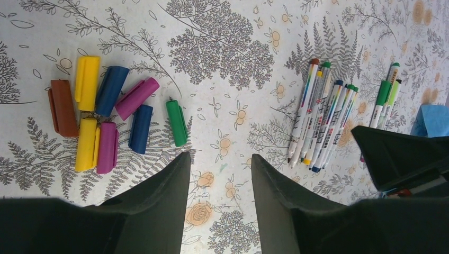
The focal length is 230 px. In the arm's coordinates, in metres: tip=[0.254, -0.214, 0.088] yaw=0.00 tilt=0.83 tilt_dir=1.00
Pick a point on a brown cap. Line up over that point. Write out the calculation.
Brown cap: at (60, 93)
Going straight down, the gripper lands at: (183, 136)
Gap right in the picture ≈ -0.090 m
Gap up in the picture ≈ 0.041 m
Picture right, in the arm's axes = (cos(yaw), sin(yaw)) = (cos(0.00), sin(0.00)) = (1.000, 0.000)
Picture up, in the arm's axes = (-sin(yaw), cos(yaw)) = (0.000, 1.000)
Move = gap right × picture right + gap up × picture up = -0.090 × (1.000, 0.000) + 0.041 × (0.000, 1.000) = (-0.090, 0.041) m
Target = tip + move = (0.254, -0.214) + (-0.090, 0.041) = (0.164, -0.173) m
Length of the move = √((-0.090)² + 0.041²) = 0.099 m
Lined up to begin with (within 0.02 m)? 0.099 ≥ 0.02, so no
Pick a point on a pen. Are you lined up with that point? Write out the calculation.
Pen: at (307, 88)
Going straight down, the gripper lands at: (183, 136)
Gap right in the picture ≈ 0.163 m
Gap up in the picture ≈ 0.041 m
Picture right, in the arm's axes = (cos(yaw), sin(yaw)) = (cos(0.00), sin(0.00)) = (1.000, 0.000)
Picture up, in the arm's axes = (-sin(yaw), cos(yaw)) = (0.000, 1.000)
Move = gap right × picture right + gap up × picture up = 0.163 × (1.000, 0.000) + 0.041 × (0.000, 1.000) = (0.163, 0.041) m
Target = tip + move = (0.254, -0.214) + (0.163, 0.041) = (0.417, -0.173) m
Length of the move = √(0.163² + 0.041²) = 0.168 m
Lined up (within 0.02 m)? 0.168 ≥ 0.02, so no
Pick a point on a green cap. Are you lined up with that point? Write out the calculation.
Green cap: at (385, 84)
Going straight down, the gripper lands at: (183, 136)
Gap right in the picture ≈ 0.351 m
Gap up in the picture ≈ 0.046 m
Picture right, in the arm's axes = (cos(yaw), sin(yaw)) = (cos(0.00), sin(0.00)) = (1.000, 0.000)
Picture up, in the arm's axes = (-sin(yaw), cos(yaw)) = (0.000, 1.000)
Move = gap right × picture right + gap up × picture up = 0.351 × (1.000, 0.000) + 0.046 × (0.000, 1.000) = (0.351, 0.046) m
Target = tip + move = (0.254, -0.214) + (0.351, 0.046) = (0.605, -0.168) m
Length of the move = √(0.351² + 0.046²) = 0.354 m
Lined up (within 0.02 m)? 0.354 ≥ 0.02, so no
